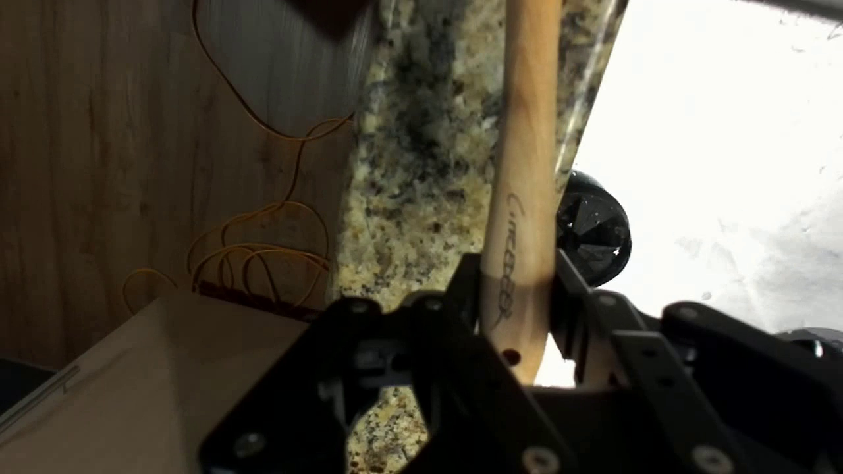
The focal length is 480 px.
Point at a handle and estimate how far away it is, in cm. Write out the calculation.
Location: (516, 264)
Opposite edges: (493, 190), (555, 192)
Span in the image = √((555 - 493)² + (192 - 190)²) = 62 px
Real span ≈ 1.9 cm
Depth = focal length × real span / span in the image = 480 × 1.9 / 62 = 14.7 cm
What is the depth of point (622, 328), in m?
0.118
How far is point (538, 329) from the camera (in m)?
0.147
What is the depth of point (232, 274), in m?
1.226
